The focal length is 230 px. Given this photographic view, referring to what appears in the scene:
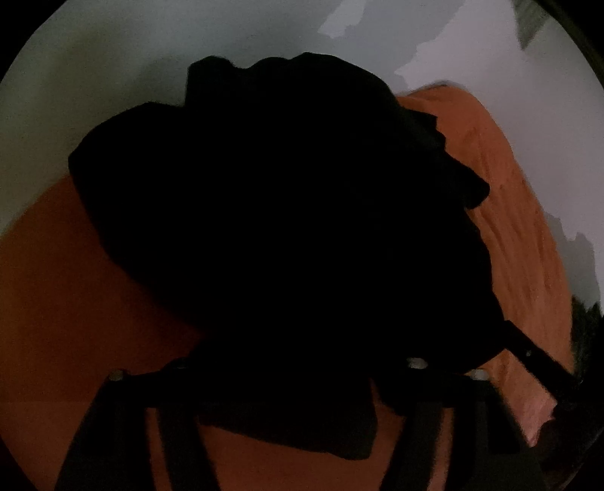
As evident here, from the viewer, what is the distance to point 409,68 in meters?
0.248

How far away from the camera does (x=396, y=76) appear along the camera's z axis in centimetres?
25.6

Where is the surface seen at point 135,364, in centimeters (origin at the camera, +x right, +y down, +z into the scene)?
(-9.8, 6.5, 10.1)

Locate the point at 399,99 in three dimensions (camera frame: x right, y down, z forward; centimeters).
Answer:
(15.7, -24.6, 28.2)

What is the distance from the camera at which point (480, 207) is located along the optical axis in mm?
269

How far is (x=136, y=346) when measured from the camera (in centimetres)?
10.5

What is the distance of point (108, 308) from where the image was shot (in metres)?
0.106

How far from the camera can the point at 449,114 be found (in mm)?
294

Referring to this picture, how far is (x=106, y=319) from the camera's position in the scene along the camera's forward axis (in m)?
0.103

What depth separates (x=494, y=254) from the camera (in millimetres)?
237

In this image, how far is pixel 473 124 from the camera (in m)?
0.313

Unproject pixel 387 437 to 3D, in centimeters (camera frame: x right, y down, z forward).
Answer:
(6.4, 13.3, 12.2)
